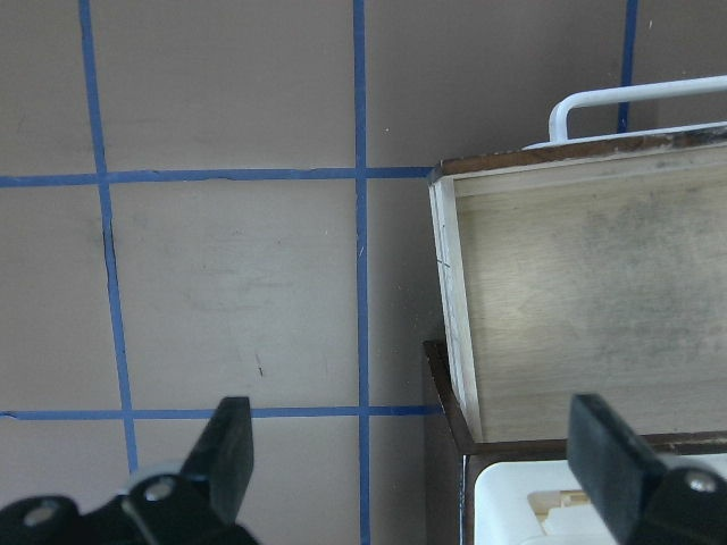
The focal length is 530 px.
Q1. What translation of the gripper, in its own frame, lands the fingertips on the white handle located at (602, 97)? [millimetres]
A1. 133 millimetres right / 111 millimetres up / 215 millimetres forward.

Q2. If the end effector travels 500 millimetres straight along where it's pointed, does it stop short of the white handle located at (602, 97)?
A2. No.

